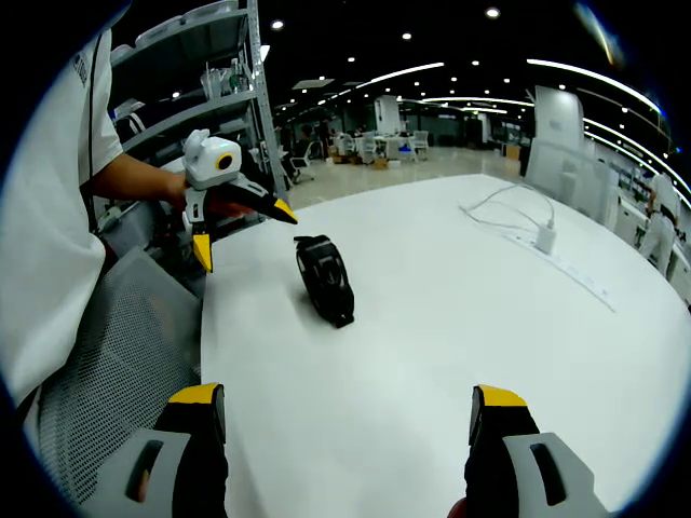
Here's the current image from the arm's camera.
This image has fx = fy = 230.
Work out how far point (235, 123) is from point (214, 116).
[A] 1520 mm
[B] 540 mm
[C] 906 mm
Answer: C
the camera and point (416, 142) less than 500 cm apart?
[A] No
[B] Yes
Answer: B
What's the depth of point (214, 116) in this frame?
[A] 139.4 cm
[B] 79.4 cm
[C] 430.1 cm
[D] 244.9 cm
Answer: B
